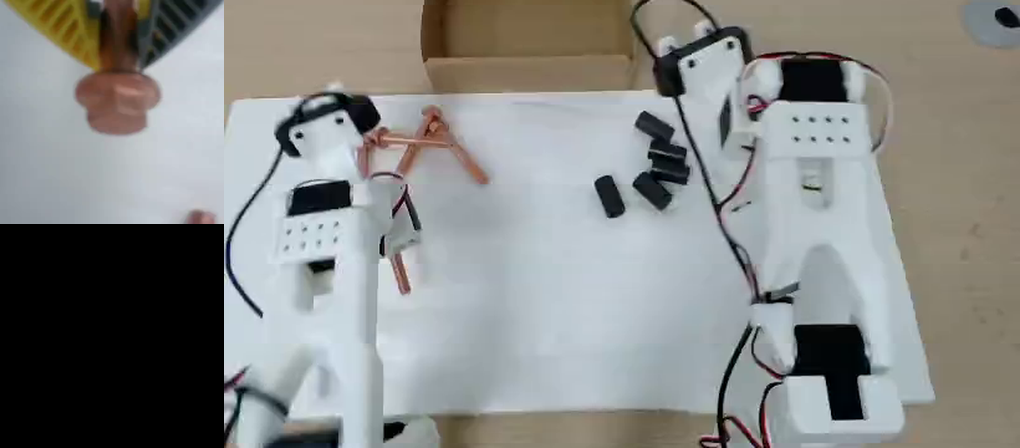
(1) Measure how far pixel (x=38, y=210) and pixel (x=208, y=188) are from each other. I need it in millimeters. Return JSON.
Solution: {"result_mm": 150}
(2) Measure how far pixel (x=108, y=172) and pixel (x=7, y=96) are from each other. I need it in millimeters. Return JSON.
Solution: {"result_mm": 102}
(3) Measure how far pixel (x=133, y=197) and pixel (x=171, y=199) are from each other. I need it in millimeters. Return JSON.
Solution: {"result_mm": 33}
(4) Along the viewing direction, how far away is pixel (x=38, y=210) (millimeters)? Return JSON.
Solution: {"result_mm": 193}
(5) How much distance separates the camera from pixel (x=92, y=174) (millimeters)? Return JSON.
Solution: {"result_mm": 184}
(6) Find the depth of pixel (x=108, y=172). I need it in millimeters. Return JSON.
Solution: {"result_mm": 183}
